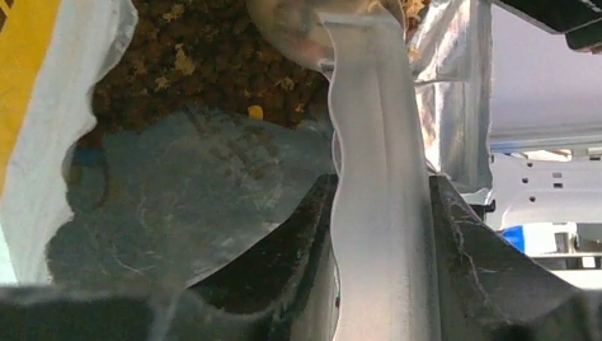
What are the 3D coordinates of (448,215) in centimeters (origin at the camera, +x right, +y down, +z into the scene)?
(3.0, 0.9, 10.8)

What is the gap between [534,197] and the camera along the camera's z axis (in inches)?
18.71

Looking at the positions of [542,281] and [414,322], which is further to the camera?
[414,322]

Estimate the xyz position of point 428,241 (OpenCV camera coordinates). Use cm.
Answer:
(2.8, 1.6, 12.0)

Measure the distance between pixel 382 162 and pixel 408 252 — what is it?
2.2 cm

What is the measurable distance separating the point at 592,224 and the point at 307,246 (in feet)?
1.632

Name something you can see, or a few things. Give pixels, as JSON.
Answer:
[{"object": "clear plastic scoop", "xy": [375, 194]}, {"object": "kibble", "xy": [184, 29]}]

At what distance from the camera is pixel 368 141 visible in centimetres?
12.8

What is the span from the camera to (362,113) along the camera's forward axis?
5.20 inches

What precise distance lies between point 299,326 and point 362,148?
0.208 feet

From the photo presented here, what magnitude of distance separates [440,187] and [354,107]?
1.12 inches

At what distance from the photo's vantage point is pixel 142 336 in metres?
0.038

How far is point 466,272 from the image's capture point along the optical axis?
8.1 centimetres

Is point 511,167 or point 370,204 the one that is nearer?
point 370,204

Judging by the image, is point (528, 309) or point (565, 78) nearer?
point (528, 309)

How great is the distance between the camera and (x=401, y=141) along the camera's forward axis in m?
0.128

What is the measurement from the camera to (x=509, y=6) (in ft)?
0.677

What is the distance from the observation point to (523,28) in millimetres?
711
